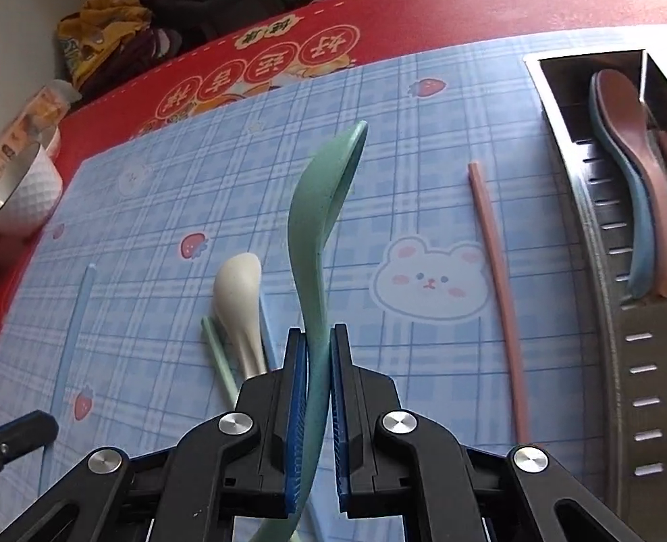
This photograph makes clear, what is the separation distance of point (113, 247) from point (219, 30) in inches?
39.65

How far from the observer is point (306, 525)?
177mm

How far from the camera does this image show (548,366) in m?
0.17

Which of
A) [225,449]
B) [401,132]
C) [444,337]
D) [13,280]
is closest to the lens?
[225,449]

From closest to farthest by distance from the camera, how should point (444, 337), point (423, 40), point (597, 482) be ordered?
1. point (597, 482)
2. point (444, 337)
3. point (423, 40)

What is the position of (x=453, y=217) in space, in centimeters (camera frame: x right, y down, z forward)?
(7.0, -3.0, 23.5)

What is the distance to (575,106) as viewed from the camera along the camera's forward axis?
0.760 feet

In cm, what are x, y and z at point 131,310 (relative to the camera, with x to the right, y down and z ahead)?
(-16.1, 3.4, 30.6)

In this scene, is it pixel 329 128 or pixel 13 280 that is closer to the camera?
pixel 329 128

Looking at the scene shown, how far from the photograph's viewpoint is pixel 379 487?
0.221 ft

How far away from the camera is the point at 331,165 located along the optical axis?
0.414ft

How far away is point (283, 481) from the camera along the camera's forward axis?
0.220ft

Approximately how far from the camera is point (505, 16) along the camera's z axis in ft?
1.03

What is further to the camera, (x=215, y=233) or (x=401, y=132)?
(x=215, y=233)

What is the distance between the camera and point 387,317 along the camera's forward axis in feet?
0.72

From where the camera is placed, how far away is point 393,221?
0.25m

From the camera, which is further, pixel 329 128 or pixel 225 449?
pixel 329 128

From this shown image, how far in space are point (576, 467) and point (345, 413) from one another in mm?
132

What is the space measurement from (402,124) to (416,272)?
0.412 feet

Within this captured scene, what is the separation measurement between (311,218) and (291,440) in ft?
0.21

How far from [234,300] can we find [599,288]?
19.6 cm

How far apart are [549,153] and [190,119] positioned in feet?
1.23

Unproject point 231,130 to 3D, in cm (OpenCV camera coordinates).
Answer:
(-9.9, -13.7, 38.3)
